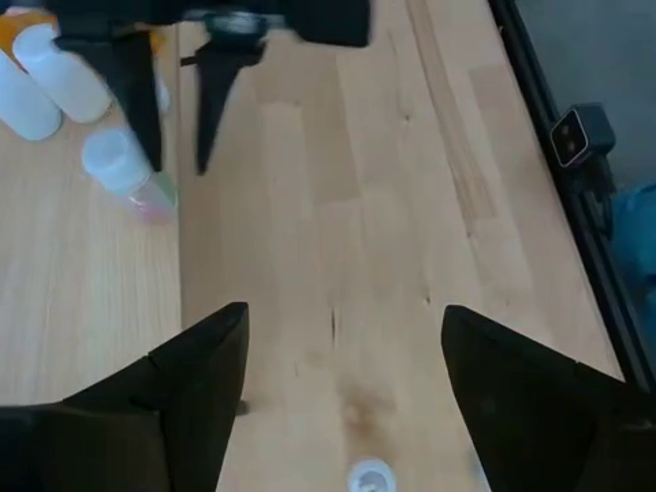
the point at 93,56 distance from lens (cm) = 20.2
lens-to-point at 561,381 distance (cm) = 6.7
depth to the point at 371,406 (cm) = 36.8
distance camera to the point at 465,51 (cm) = 50.9
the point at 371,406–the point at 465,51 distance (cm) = 40.0
